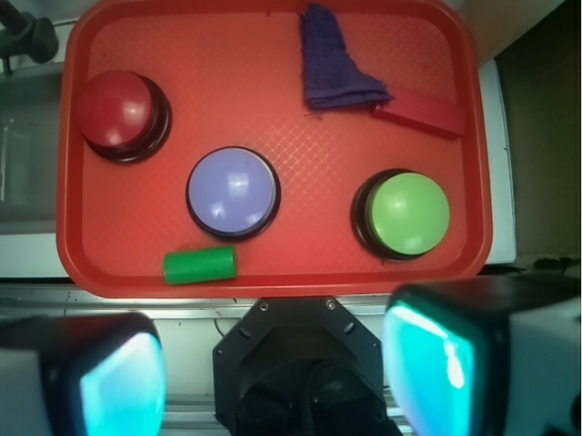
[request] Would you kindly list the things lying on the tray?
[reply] Three domed buttons, a purple cloth, a red block and a green block.
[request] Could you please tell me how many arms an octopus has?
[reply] An octopus has eight arms.
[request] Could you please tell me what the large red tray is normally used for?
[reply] A tray is normally used for carrying or holding things.
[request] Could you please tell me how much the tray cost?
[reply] I'm sorry, but I can't tell what the tray cost from a photo.
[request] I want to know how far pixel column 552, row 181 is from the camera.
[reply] 248 millimetres.
